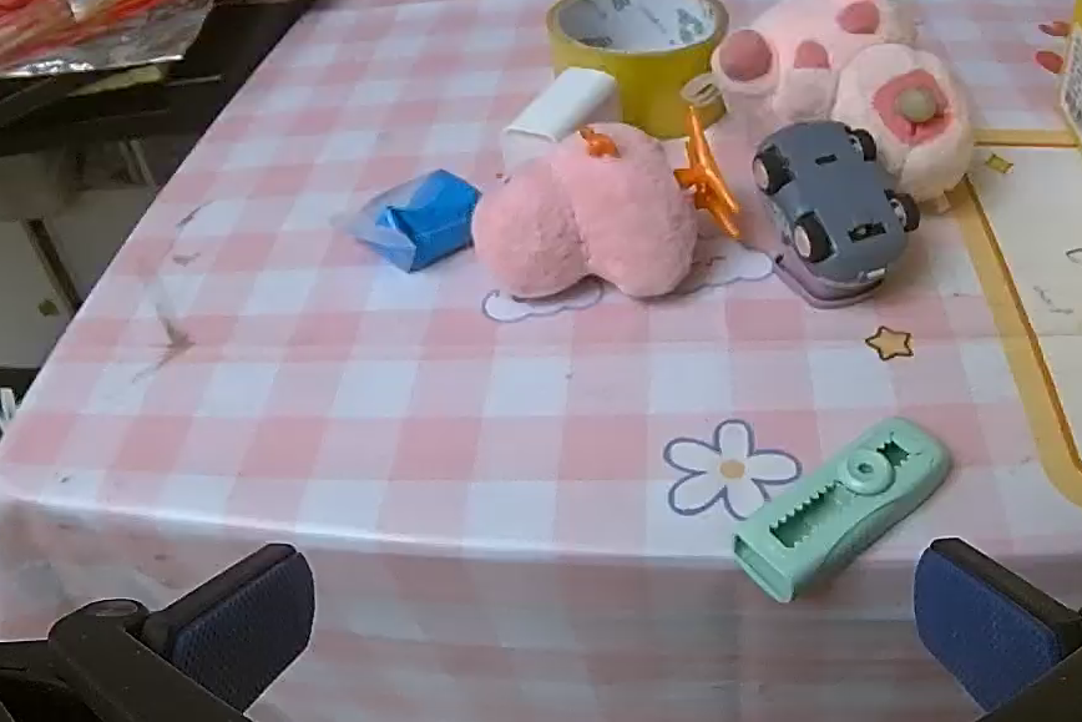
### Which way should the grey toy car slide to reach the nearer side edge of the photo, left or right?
right

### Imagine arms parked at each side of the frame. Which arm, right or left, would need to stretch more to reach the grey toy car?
left

